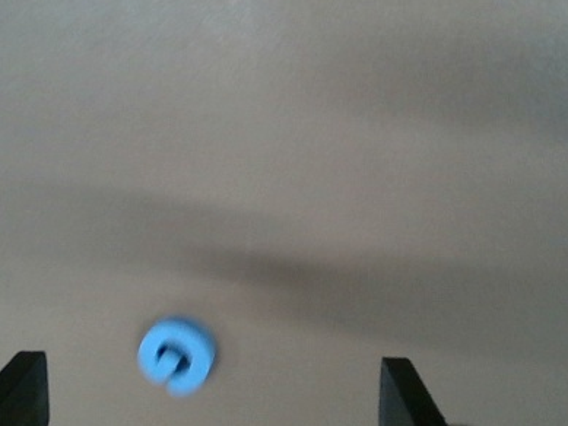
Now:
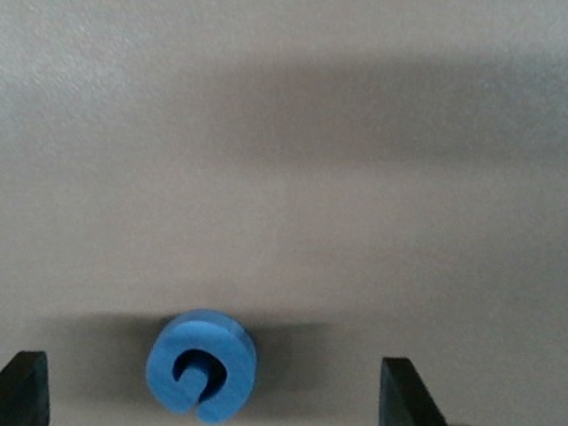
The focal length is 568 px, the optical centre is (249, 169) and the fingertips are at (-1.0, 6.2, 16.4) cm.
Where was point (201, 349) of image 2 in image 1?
[178, 342]
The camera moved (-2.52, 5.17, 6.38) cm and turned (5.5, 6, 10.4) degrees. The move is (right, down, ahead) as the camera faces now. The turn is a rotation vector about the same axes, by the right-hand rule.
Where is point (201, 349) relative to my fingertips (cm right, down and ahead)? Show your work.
Match in image 1: (178, 342)
Lens distortion: small
Without the rotation = (178, 342) rotated by (-5.5, -6, -10.4) degrees = (153, 423)
Disparity in y = 423 − 349 = 74 px
Pixels from centre = 423 − 169 = 254 px
Depth = (focal length × move down − pixels from centre × move ahead) ÷ disparity = (568 × 5.17 − 254 × 6.38) ÷ 74 = (2936.56 − 1620.52) ÷ 74 = 1316.04 ÷ 74 = 17.8 cm
Right of the camera = (x − centre x) × depth ÷ focal length = (201 − 249) × 17.8 ÷ 568 = -1.5 cm
Down from the camera = (y − centre y) × depth ÷ focal length = (349 − 169) × 17.8 ÷ 568 = 5.6 cm
From the fingertips = (right, down, depth) − fingertips = (-1.5, 5.6, 17.8) − (-1.0, 6.2, 16.4) = (-0.5, -0.6, 1.4) cm
Would closing now pinch that exact spot? maybe
